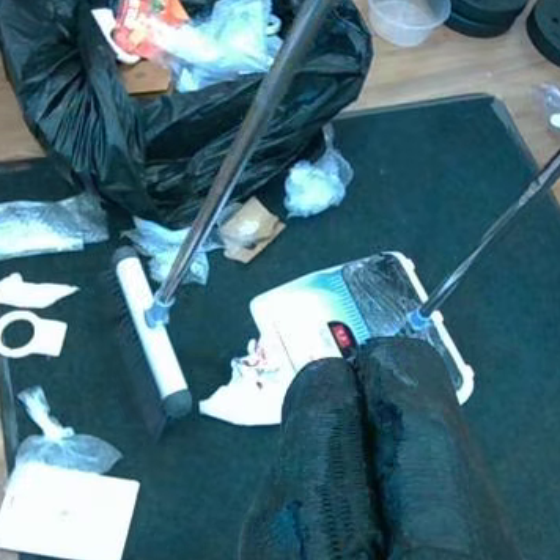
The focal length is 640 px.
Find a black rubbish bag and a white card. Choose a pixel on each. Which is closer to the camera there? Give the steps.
Black rubbish bag: pixel (148, 153), depth ~ 81.1 cm
White card: pixel (57, 513), depth ~ 73.2 cm
Comparison: 73.2 < 81.1
Closer: white card
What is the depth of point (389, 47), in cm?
118.5
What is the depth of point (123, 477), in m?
0.767
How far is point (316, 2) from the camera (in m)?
0.434
